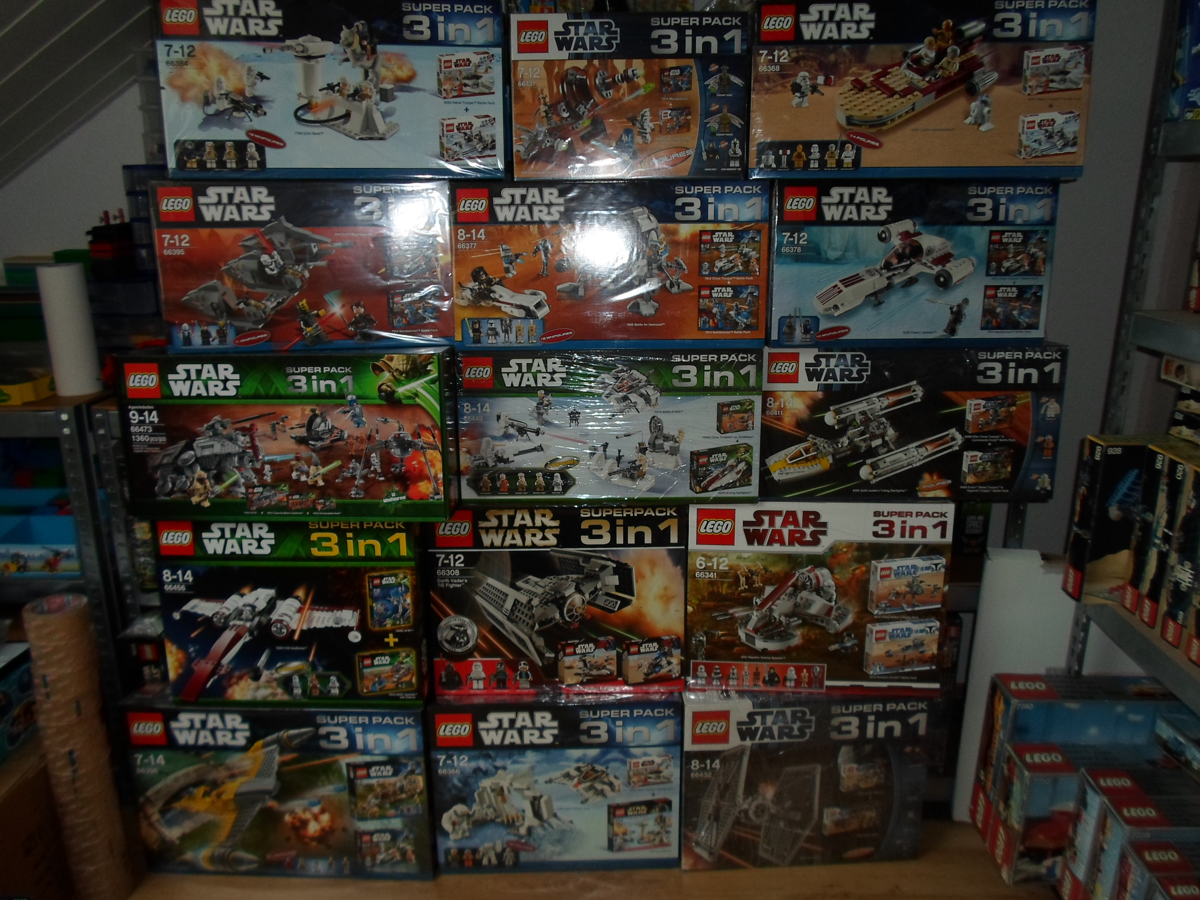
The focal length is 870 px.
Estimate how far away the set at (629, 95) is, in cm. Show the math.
Opposite edges: (511, 92), (747, 92)
Physical span ≈ 40.1 cm
Span in the image = 747 - 511 = 236 px
Distance = focal length × physical span / span in the image = 870 × 40.1 / 236 = 147.8 cm
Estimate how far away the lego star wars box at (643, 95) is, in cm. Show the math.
Opposite edges: (511, 92), (748, 92)
Physical span ≈ 40.0 cm
Span in the image = 748 - 511 = 237 px
Distance = focal length × physical span / span in the image = 870 × 40.0 / 237 = 146.8 cm
